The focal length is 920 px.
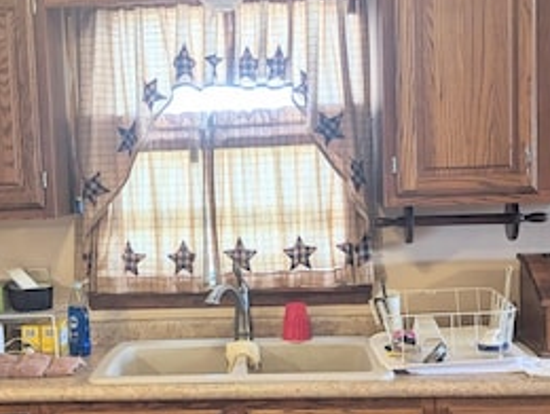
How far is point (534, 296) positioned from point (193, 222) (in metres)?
1.08

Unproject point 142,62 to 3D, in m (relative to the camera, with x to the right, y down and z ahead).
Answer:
(-0.43, -0.47, 2.96)

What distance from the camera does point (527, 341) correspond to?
2.83 meters

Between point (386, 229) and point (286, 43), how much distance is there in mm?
678

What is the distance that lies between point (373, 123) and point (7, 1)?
1192 millimetres

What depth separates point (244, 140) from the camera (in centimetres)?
300

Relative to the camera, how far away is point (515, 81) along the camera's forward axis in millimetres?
2690

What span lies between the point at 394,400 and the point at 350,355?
0.45 meters

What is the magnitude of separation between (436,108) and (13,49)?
4.11 feet

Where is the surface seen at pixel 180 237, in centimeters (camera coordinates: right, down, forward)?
(-31, 10, 303)

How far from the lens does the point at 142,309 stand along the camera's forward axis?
3.04m

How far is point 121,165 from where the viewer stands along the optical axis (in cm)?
298

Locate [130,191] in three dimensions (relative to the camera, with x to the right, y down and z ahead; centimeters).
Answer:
(-48, -5, 302)

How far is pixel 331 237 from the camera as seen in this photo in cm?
301

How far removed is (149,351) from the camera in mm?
2901

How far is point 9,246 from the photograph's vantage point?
3.03 m

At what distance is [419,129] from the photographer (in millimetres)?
2702

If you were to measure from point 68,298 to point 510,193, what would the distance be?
56.6 inches
